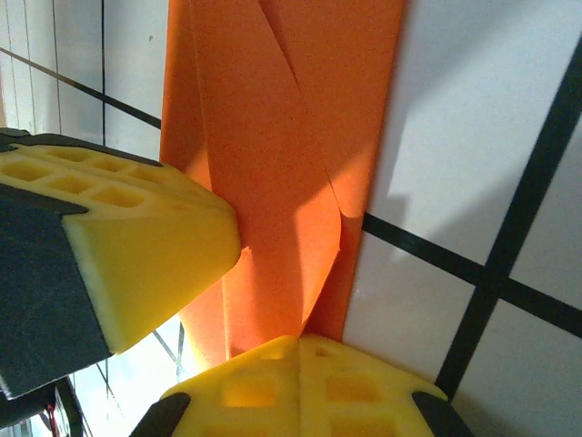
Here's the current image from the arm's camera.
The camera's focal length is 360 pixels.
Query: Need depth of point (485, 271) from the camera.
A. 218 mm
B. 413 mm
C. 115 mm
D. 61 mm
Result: D.
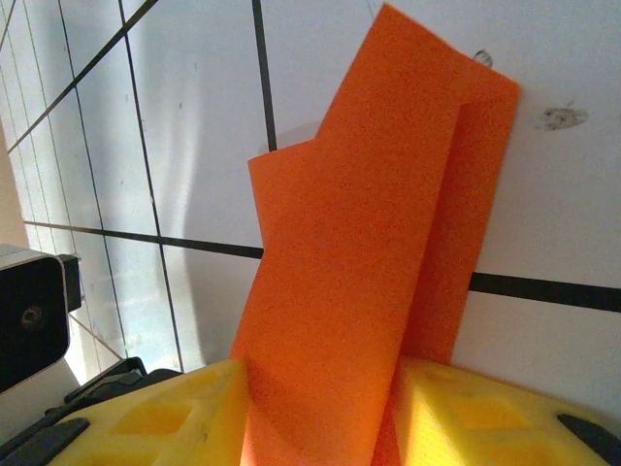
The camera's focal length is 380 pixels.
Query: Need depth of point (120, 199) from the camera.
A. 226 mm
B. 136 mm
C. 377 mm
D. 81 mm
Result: A.
